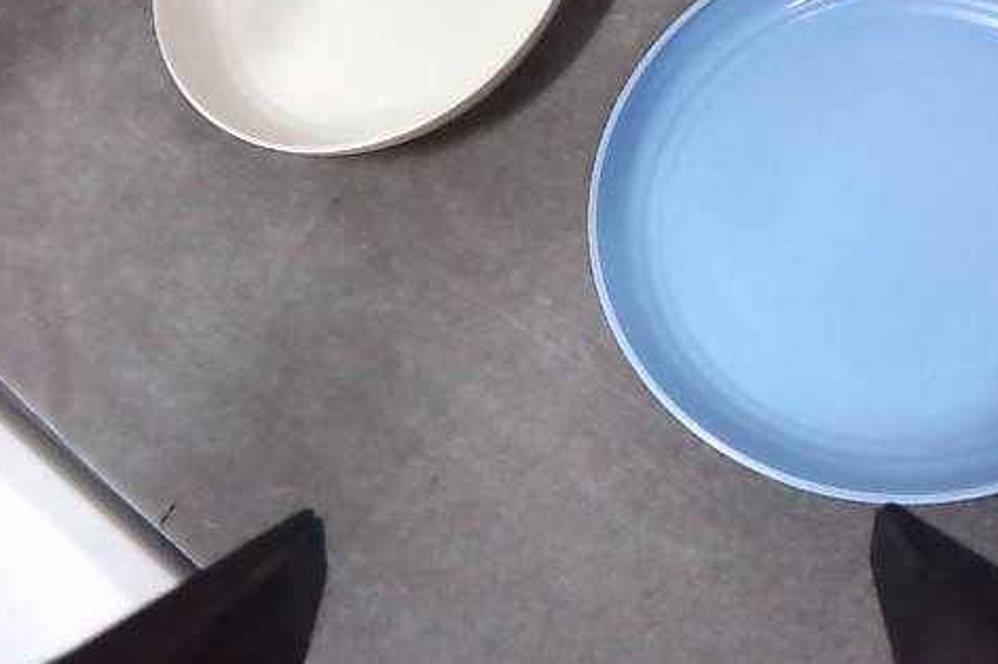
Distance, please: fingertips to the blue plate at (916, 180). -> 24.3 cm from the fingertips.
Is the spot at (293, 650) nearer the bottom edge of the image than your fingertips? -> Yes.
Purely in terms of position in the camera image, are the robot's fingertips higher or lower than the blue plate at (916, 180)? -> In the camera image, the robot's fingertips appear lower than the blue plate at (916, 180).
